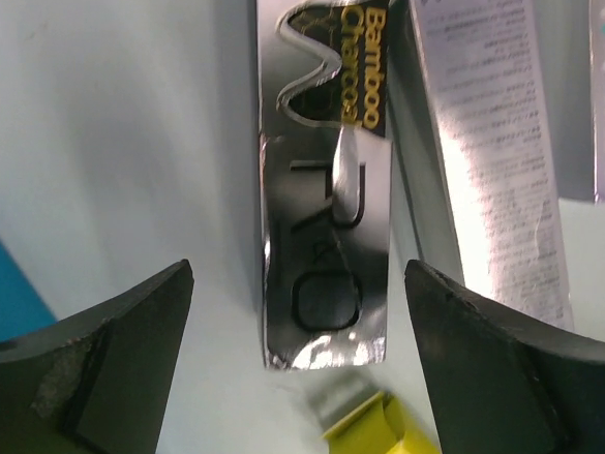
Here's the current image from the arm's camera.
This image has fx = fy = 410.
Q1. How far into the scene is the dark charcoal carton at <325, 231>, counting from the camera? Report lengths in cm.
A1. The dark charcoal carton at <325, 231> sits about 14 cm away.

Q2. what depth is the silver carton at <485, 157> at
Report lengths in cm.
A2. It's about 14 cm away.

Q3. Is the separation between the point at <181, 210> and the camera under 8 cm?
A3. no

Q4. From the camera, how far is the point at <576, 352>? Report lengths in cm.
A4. That's 7 cm.

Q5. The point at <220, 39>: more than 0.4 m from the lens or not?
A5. no

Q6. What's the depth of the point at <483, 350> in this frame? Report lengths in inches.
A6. Depth: 3 in.

